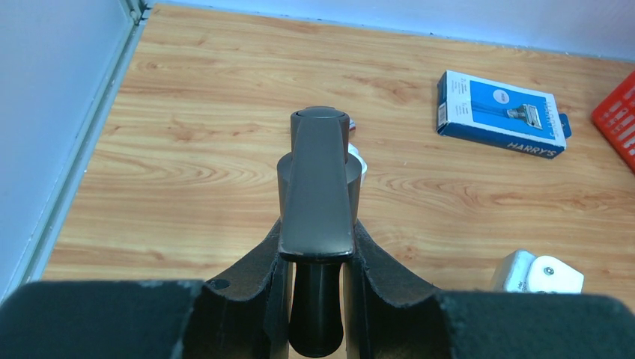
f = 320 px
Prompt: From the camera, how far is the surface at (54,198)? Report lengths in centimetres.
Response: 40.5 centimetres.

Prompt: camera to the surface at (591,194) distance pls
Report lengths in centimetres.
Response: 49.2 centimetres.

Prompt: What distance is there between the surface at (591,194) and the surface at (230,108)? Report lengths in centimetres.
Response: 56.5 centimetres.

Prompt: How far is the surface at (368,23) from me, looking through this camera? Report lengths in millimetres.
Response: 623 millimetres.

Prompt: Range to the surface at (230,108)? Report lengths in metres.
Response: 0.480 metres.

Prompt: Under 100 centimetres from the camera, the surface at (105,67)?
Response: Yes.

